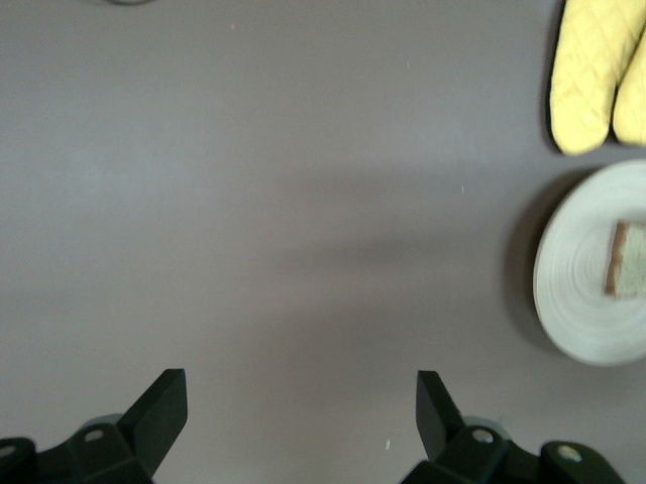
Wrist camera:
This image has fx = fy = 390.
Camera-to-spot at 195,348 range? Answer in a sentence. That's 51.0 centimetres.
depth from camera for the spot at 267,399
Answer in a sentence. It's about 54.1 centimetres away.
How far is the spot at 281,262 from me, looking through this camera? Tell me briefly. Depth: 51.0 centimetres.
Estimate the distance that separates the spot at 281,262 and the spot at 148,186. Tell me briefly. Around 18.5 centimetres, point to point.
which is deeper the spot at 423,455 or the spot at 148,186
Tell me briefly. Farther: the spot at 423,455
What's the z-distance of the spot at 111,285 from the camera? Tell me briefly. Looks like 47.7 centimetres.
